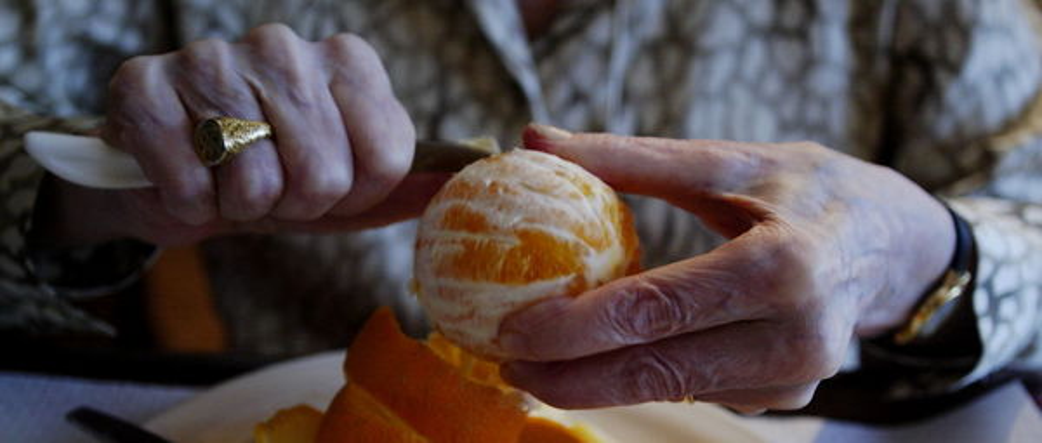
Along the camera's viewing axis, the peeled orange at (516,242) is 0.378 metres out.
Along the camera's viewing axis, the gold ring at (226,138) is 0.412 metres out.
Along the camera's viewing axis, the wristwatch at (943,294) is 0.512 metres out.
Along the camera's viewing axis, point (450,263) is 0.384 metres out.
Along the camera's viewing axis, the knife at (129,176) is 0.444 metres out.
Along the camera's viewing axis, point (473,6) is 0.633 metres out.
